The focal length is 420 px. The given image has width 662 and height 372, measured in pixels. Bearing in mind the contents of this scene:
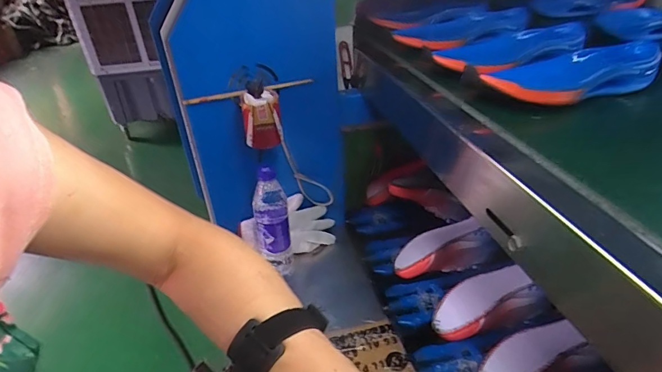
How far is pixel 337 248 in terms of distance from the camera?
893 mm

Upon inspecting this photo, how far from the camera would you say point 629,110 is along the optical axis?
55.7 cm

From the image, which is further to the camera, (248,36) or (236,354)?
(248,36)

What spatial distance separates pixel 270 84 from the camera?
75.2 centimetres

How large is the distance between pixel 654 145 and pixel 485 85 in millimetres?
348

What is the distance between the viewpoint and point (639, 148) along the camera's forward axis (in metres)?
0.66

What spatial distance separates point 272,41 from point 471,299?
65.4 centimetres

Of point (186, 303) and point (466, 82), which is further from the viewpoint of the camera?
point (466, 82)

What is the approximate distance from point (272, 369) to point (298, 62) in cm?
71.7

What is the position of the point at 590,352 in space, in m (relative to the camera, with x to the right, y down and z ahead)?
(0.377, 0.242, 0.605)

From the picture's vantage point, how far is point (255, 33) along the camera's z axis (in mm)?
919

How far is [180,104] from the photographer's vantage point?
75.2cm

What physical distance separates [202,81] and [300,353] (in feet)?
2.86

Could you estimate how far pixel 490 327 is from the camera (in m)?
0.71

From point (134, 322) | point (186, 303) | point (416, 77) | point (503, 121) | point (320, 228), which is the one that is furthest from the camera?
point (134, 322)

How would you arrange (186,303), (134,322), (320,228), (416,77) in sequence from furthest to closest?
(134,322), (320,228), (416,77), (186,303)

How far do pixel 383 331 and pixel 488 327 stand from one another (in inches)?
7.17

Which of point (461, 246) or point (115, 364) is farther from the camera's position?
point (115, 364)

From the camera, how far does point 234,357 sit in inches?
12.01

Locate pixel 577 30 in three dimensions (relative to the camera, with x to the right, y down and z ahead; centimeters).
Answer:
(38.2, -24.0, 64.5)

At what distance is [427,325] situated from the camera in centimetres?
75.7

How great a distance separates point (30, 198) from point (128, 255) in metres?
0.09

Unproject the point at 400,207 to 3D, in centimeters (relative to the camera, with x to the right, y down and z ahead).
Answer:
(16.4, 5.1, 98.7)
